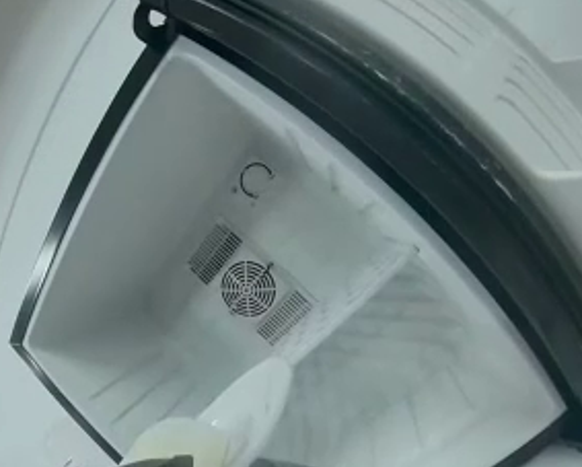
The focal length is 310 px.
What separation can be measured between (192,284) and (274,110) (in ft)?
1.033

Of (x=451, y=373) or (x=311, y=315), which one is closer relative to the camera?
(x=451, y=373)

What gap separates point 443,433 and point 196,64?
0.389m

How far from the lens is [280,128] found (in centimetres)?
24.2

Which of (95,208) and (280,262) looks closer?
(95,208)

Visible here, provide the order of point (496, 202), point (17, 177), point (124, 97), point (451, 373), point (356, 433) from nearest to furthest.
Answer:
point (496, 202) → point (124, 97) → point (451, 373) → point (356, 433) → point (17, 177)

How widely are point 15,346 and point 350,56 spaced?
1.442ft

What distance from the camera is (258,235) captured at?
426mm

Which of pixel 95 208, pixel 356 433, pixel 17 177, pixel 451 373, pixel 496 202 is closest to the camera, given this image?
pixel 496 202

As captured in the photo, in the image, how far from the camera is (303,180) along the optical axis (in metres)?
0.410

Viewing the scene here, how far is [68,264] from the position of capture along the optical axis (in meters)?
0.262

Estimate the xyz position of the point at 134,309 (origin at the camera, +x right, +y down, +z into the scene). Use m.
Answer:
(-0.255, 0.119, 0.453)

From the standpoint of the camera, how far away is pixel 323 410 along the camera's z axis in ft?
1.370

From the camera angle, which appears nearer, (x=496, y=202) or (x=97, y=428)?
(x=496, y=202)

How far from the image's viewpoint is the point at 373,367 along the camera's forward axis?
406 millimetres

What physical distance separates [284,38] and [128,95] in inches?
5.36

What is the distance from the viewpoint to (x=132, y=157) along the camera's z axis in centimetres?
25.5

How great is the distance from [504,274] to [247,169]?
32.8cm

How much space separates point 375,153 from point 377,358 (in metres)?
0.319

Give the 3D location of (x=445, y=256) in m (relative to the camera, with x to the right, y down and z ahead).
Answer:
(0.101, 0.012, 0.201)

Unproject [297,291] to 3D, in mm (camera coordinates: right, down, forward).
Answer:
(10, 78, 421)

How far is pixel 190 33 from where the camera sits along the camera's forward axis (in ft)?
0.693

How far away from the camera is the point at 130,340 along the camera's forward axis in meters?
0.399
